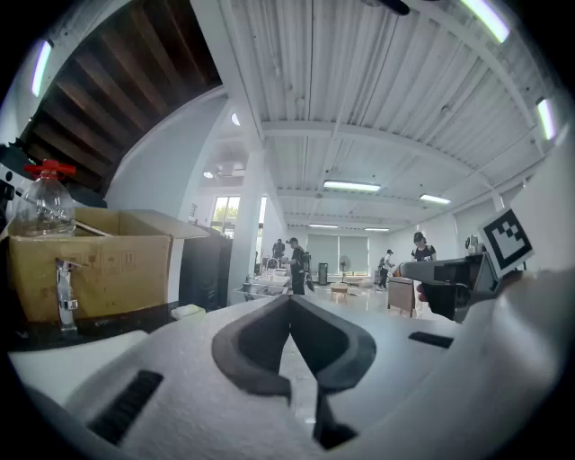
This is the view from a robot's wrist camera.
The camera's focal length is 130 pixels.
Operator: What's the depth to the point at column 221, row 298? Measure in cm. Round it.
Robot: Approx. 138 cm.
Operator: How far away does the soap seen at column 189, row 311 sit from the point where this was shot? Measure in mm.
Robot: Approx. 414 mm.
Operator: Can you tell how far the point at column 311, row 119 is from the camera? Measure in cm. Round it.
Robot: Approx. 154 cm.
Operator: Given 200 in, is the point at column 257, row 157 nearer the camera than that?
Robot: Yes.
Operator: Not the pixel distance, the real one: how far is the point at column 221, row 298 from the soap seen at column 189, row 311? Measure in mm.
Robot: Approx. 1145 mm.
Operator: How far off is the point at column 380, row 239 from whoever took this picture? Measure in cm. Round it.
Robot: Approx. 495 cm.
